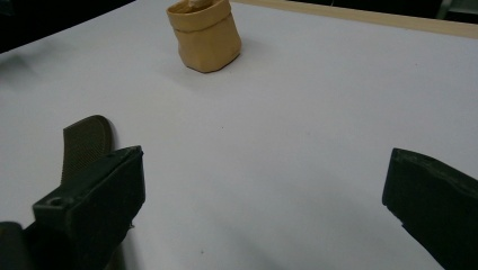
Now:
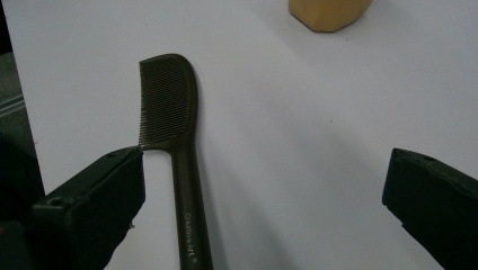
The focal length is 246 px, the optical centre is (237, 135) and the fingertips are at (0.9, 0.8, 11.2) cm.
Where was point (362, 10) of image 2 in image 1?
[235, 50]
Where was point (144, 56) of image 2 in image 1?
[68, 123]
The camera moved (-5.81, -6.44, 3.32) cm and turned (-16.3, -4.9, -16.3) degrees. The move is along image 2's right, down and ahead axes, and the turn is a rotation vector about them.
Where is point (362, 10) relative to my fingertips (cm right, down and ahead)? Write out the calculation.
Match in image 1: (235, 50)
Lens distortion: small
With the camera's turn undone = (235, 50) rotated by (16.3, 4.9, 16.3) degrees = (296, -33)
Disparity in x = 296 − 362 = -66 px
Pixels from centre = 296 − 237 = 59 px
Depth = (focal length × move right − pixels from centre × move ahead) ÷ disparity = (246 × (-5.81) − 59 × 3.32) ÷ (-66) = (-1429.26 − 195.88) ÷ (-66) = -1625.14 ÷ (-66) = 24.6 cm
Right of the camera ≈ 12.6 cm
Down from the camera ≈ -12.7 cm
From the fingertips = (right, down, depth) − fingertips = (12.6, -12.7, 24.6) − (0.9, 0.8, 11.2) = (11.7, -13.5, 13.4) cm
Is that point where the fingertips would close? no
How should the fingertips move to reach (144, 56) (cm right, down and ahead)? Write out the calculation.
Match in image 1: (68, 123)
Lens distortion: small
With the camera's turn undone = (68, 123) rotated by (16.3, 4.9, 16.3) degrees = (105, 7)
Disparity in y = 7 − 56 = -49 px
Pixels from centre = 7 − 135 = -128 px
Depth = (focal length × move down − pixels from centre × move ahead) ÷ disparity = (246 × (-6.44) − (-128) × 3.32) ÷ (-49) = (-1584.24 − (-424.96)) ÷ (-49) = -1159.28 ÷ (-49) = 23.7 cm
Right of the camera ≈ -9.1 cm
Down from the camera ≈ -7.7 cm
From the fingertips = (right, down, depth) − fingertips = (-9.1, -7.7, 23.7) − (0.9, 0.8, 11.2) = (-10.0, -8.5, 12.5) cm
Is that point where the fingertips would close? no
